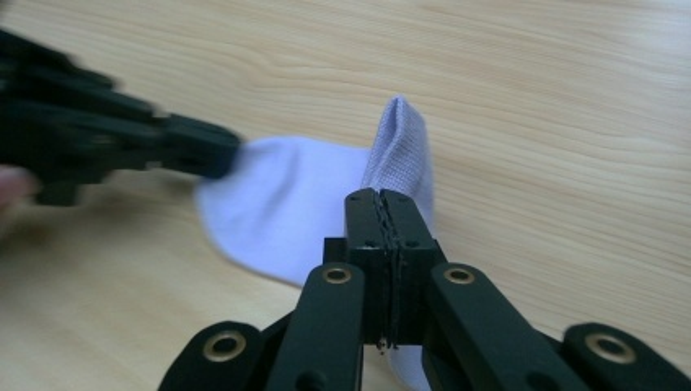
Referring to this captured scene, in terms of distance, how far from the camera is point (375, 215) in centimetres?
9.7

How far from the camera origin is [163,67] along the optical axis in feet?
0.87

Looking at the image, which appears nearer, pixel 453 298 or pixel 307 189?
pixel 453 298

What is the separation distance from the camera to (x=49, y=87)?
15.5cm

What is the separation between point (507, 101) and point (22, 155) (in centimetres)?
24.0

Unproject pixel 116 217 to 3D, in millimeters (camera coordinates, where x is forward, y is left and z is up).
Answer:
(189, 123, -12)

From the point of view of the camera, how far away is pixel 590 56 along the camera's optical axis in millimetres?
226

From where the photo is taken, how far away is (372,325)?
80 millimetres

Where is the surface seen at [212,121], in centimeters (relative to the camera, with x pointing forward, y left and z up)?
(22.5, 8.4, 4.7)

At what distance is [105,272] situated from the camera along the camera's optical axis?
0.17 m

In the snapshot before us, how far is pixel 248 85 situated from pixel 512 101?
17.0cm

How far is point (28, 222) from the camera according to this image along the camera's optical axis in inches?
7.60

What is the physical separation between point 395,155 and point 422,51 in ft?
0.44

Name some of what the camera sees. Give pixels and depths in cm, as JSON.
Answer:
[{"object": "sock", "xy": [302, 202], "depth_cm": 17.9}]

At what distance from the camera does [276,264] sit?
0.16 m

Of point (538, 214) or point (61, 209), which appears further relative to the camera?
point (61, 209)

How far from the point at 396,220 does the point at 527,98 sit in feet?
0.54

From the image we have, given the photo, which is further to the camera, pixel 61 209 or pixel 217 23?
pixel 217 23
